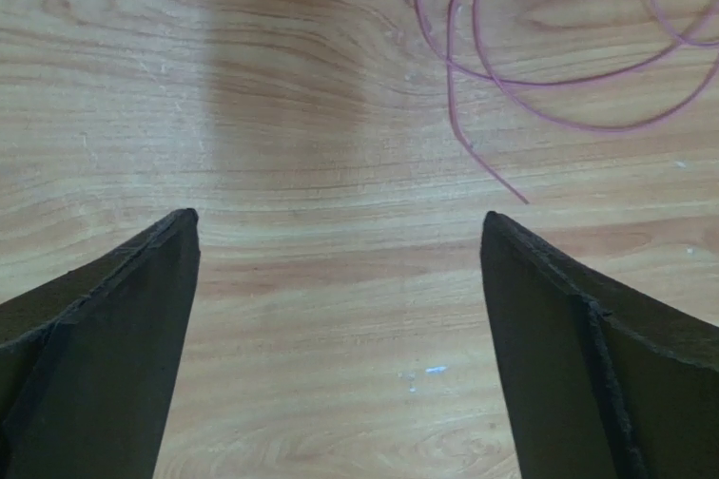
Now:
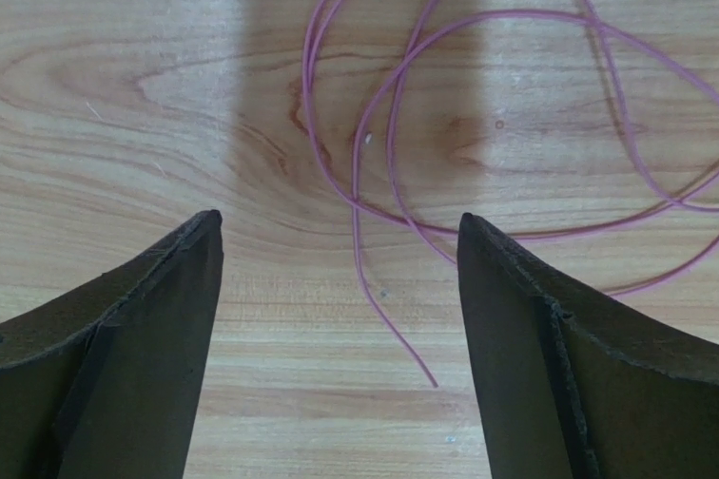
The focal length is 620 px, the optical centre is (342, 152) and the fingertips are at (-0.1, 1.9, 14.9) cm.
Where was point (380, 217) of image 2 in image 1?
[469, 76]
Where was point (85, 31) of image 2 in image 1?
out of view
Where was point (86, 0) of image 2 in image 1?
out of view
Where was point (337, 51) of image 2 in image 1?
out of view
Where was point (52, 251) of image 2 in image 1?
[202, 136]
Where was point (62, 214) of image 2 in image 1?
[213, 99]
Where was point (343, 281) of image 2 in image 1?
[442, 137]
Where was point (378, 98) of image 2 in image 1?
out of view
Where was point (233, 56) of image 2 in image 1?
out of view
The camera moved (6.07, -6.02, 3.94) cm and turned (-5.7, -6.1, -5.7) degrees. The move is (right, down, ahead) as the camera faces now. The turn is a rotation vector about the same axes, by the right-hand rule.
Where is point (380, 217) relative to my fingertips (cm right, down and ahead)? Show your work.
Match in image 1: (469, 76)
Lens distortion: small
Without the rotation = (469, 76) rotated by (5.7, 6.1, 5.7) degrees = (553, 26)
Disparity in y = 26 - 217 = -191 px
Pixels from centre = 26 - 152 = -126 px
Depth = (focal length * move down - pixels from centre * move ahead) / disparity = (620 * (-6.02) - (-126) * 3.94) / (-191) = (-3732.4 - (-496.44)) / (-191) = -3235.96 / (-191) = 16.9 cm
Right of the camera = (x - centre x) * depth / focal length = (380 - 342) * 16.9 / 620 = 1.0 cm
Down from the camera = (y - centre y) * depth / focal length = (217 - 152) * 16.9 / 620 = 1.8 cm
Offset = (right, down, depth) - fingertips = (1.0, 1.8, 16.9) - (-0.1, 1.9, 14.9) = (1.1, -0.1, 2.0) cm
Between the fingers? maybe
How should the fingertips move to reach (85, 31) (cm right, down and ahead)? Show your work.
Match in image 1: out of view, so can't triangulate
Depth ~ 15.0 cm
Right of the camera = (x - centre x) * depth / focal length = (85 - 342) * 15.0 / 620 = -6.2 cm
Down from the camera = (y - centre y) * depth / focal length = (31 - 152) * 15.0 / 620 = -2.9 cm
Offset = (right, down, depth) - fingertips = (-6.2, -2.9, 15.0) - (-0.1, 1.9, 14.9) = (-6.1, -4.8, 0.1) cm
Between the fingers? no
